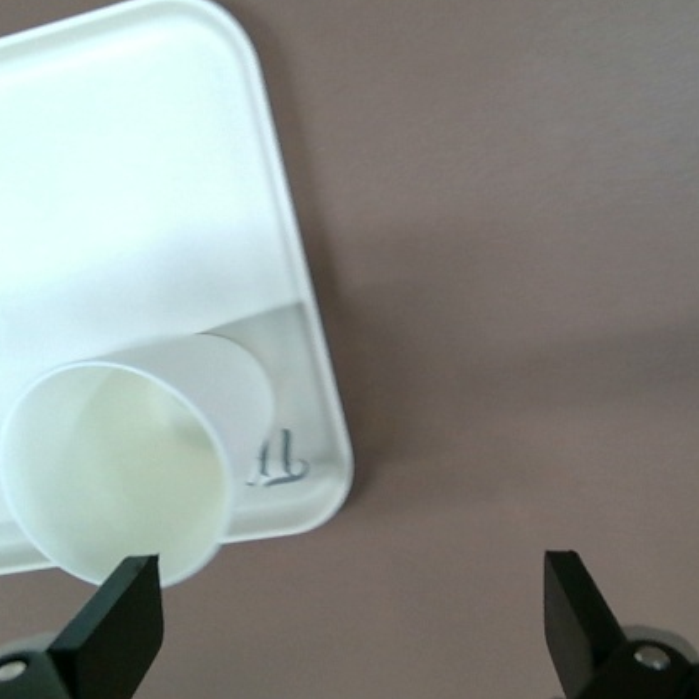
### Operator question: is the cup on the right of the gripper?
no

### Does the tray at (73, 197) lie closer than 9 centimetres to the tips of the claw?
no

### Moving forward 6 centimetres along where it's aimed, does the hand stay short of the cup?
yes

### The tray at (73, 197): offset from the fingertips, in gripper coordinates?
left: 12.1 centimetres / up: 10.1 centimetres / forward: 11.6 centimetres

